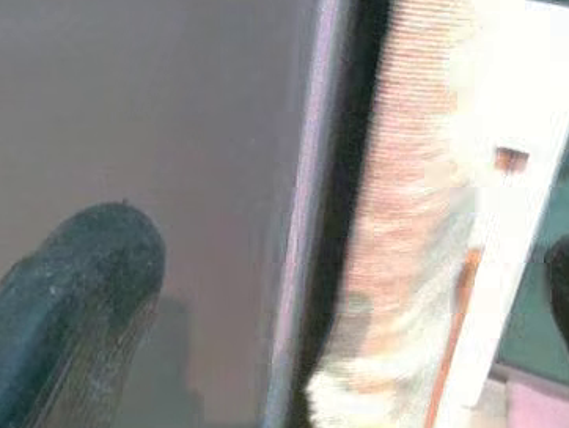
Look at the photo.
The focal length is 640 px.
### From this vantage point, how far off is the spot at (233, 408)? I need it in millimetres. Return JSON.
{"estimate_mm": 234}

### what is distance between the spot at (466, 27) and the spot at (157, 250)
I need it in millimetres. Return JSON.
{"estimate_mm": 126}

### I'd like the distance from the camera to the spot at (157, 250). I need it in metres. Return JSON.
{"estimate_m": 0.099}

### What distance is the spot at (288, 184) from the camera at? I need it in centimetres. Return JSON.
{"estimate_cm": 19.2}

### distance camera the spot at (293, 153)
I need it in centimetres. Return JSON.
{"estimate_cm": 18.8}

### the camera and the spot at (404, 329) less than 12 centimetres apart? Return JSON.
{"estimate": false}

